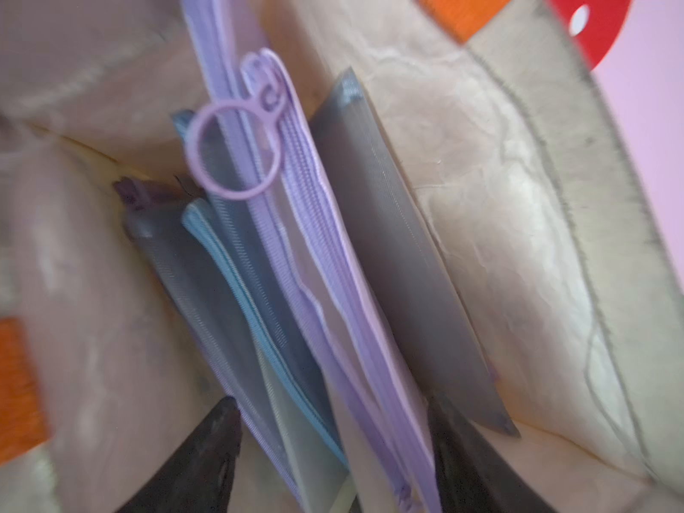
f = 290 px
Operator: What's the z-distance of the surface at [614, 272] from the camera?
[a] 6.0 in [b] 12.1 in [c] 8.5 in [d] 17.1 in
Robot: a
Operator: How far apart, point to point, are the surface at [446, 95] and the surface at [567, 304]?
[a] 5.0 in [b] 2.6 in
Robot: a
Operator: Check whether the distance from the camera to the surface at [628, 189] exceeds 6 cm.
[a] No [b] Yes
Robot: b
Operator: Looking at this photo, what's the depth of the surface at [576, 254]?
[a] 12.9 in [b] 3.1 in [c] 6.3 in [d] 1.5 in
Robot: c
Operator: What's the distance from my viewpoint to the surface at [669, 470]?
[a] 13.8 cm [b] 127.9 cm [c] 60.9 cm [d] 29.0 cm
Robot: a
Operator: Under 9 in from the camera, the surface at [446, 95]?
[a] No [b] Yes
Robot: b
